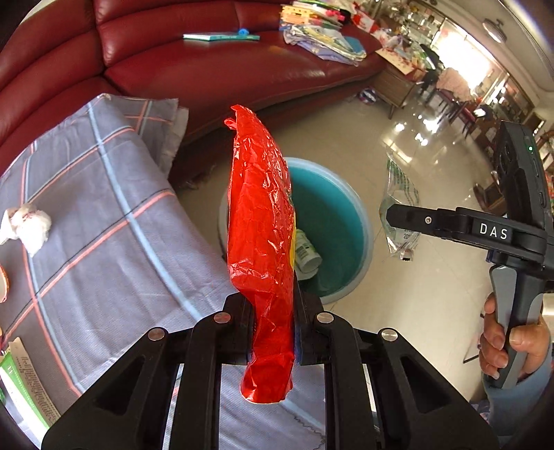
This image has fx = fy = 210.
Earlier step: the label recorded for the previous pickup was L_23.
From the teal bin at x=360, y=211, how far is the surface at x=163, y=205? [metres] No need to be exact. 0.29m
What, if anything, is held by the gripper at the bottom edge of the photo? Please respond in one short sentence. The gripper is holding a crinkled, glossy red wrapper.
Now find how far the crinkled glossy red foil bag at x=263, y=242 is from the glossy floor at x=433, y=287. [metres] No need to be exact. 1.11m
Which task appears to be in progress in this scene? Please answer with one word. Cleaning
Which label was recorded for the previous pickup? L_23
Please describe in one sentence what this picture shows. Two black grippers, one of them held by a person's hand at the right, are positioned with crinkled wrappers near a round teal container, beside a cloth-covered table and a dark red sofa.
